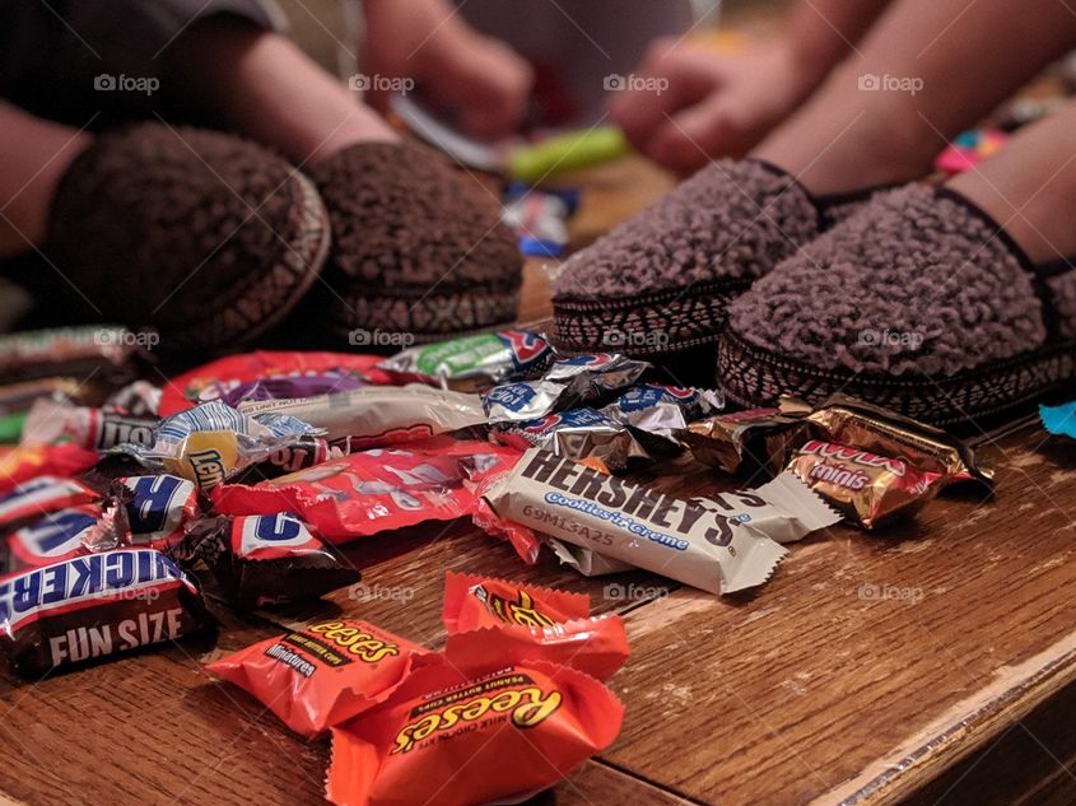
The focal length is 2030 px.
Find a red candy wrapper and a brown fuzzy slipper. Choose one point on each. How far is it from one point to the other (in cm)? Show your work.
Red candy wrapper: at (376, 488), depth ≈ 75.4 cm
Brown fuzzy slipper: at (936, 315), depth ≈ 79.2 cm
Difference across the image ≈ 22.4 cm
Depth difference = 79.2 − 75.4 = 3.8 cm
Straight-line distance = √(difference across the image² + depth difference²) = √(22.4² + 3.8²) = 22.7 cm
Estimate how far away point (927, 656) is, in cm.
66.6
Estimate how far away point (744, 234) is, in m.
0.87
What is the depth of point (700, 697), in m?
0.65
